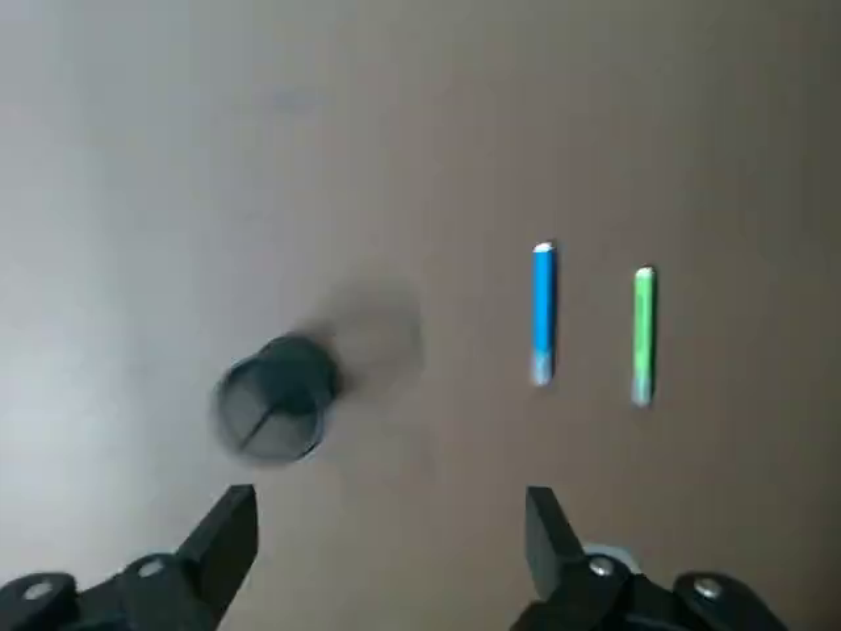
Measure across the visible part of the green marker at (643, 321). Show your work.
True size ≈ 14.2 cm
Edges: (642, 405), (645, 267)
Size in the image = √((645 − 642)² + (405 − 267)²) = 138 px
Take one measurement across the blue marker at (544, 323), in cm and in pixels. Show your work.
True size ≈ 14.2 cm
Edges: (544, 242), (544, 384)
Size in the image = 384 − 242 = 142 px
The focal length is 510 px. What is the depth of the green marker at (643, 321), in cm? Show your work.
Depth = focal length × true size ÷ size in the image = 510 × 14.2 ÷ 138 = 52.5 cm
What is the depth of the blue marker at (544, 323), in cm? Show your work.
Depth = focal length × true size ÷ size in the image = 510 × 14.2 ÷ 142 = 51.0 cm
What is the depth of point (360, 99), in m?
0.462
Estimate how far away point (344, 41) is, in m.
0.453
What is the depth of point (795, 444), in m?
0.540
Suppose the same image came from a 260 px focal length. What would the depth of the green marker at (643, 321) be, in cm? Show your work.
Depth = focal length × true size ÷ size in the image = 260 × 14.2 ÷ 138 = 26.8 cm
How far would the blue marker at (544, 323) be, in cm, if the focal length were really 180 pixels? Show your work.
Depth = focal length × true size ÷ size in the image = 180 × 14.2 ÷ 142 = 18.0 cm
